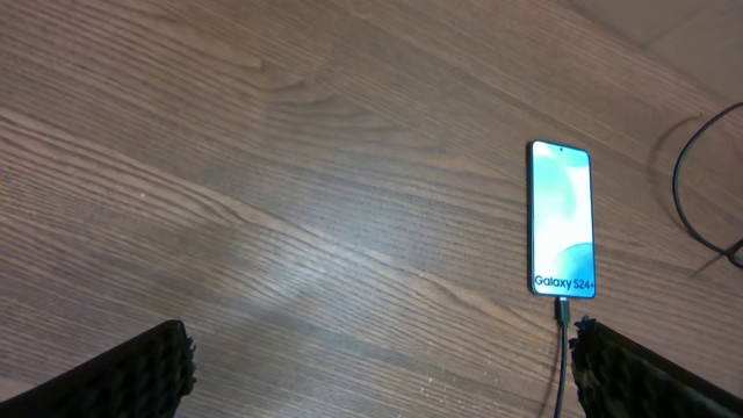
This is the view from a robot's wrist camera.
Query: Work out how far the gripper fingertips are from the phone at x=561, y=201.
A. 0.627 metres
B. 0.351 metres
Result: B
